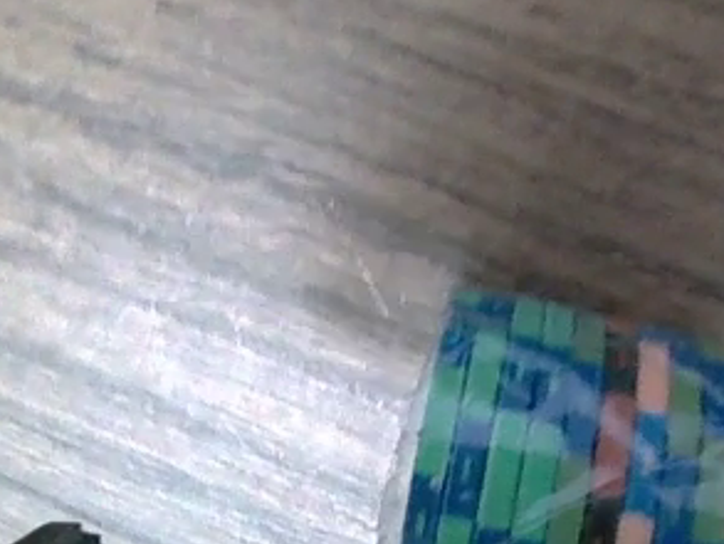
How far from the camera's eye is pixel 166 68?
130 mm

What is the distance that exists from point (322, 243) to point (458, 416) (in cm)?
3.8

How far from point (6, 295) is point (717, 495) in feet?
0.33

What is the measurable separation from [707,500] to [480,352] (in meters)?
0.03

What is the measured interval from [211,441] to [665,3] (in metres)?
0.09

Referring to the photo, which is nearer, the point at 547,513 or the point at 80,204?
the point at 547,513

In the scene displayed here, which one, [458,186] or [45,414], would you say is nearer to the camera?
[458,186]

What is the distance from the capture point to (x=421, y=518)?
0.10 metres

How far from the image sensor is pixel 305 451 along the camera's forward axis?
0.461 feet

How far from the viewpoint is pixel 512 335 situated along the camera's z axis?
10.9 cm

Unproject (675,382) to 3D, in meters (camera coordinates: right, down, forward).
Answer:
(0.034, 0.012, 0.103)

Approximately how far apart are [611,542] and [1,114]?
0.10 meters

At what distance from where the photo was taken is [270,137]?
0.13 m

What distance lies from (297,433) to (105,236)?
3.9 centimetres

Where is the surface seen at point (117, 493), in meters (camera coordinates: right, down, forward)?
(-0.036, 0.033, 0.149)

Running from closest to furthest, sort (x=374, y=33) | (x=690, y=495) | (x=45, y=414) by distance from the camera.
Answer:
(x=690, y=495) < (x=374, y=33) < (x=45, y=414)

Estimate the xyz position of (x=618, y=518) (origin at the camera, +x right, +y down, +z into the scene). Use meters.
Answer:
(0.026, 0.025, 0.097)

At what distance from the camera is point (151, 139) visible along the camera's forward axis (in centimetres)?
13.3

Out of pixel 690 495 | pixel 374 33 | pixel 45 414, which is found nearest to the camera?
pixel 690 495

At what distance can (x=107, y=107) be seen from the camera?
133 millimetres

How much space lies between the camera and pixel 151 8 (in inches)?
5.03

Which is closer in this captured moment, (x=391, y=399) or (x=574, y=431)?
(x=574, y=431)

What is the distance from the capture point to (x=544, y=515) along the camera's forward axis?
9.8 cm
